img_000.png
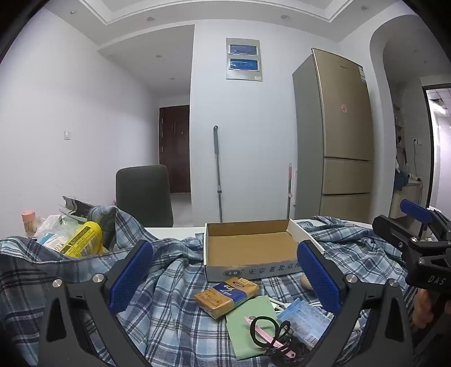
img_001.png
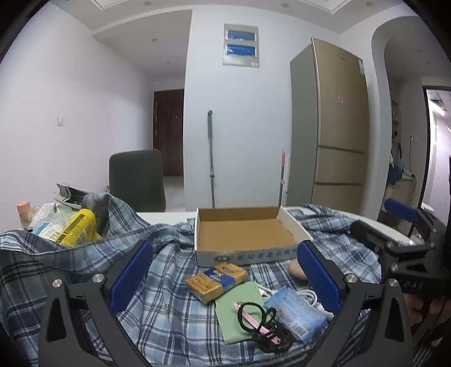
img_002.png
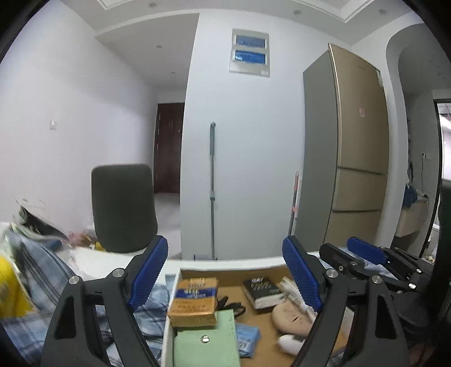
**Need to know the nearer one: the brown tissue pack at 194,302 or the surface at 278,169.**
brown tissue pack at 194,302

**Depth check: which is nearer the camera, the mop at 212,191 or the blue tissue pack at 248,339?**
blue tissue pack

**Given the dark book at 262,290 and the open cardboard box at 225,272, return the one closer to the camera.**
dark book

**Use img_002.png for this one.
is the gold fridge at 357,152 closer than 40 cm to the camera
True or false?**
False

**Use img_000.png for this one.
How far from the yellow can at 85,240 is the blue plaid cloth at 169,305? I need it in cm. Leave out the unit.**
17.0

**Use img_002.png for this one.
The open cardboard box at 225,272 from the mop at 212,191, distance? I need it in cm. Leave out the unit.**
104.3

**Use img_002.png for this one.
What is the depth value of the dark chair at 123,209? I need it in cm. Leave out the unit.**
81.8

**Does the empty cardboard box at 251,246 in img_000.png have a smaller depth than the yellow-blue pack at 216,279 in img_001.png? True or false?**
False

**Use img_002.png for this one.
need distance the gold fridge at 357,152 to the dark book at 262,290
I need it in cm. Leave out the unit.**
98.6

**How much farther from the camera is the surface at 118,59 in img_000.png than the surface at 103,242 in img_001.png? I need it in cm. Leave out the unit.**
134.8

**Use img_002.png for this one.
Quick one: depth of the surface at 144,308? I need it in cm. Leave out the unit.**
17.9

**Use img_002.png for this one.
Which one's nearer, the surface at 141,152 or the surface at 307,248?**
surface at 307,248

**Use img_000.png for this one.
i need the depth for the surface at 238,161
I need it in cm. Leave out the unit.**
147.4

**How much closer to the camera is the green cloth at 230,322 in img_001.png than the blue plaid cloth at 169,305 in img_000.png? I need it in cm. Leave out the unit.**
3.5

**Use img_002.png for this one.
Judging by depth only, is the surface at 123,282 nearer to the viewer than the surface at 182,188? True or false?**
True

